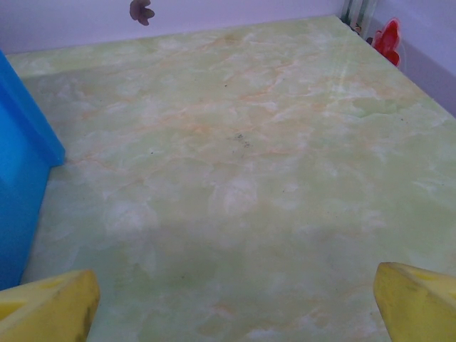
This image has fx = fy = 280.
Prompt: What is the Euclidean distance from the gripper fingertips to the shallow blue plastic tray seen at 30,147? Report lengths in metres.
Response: 0.179

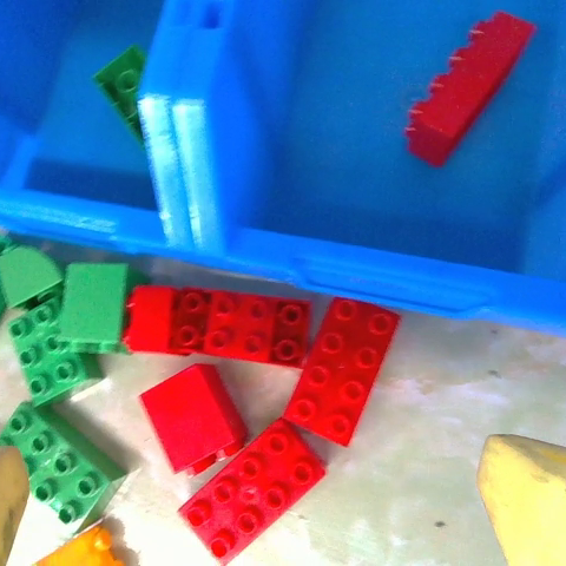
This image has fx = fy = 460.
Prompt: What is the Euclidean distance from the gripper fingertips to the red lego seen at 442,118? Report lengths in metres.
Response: 0.178

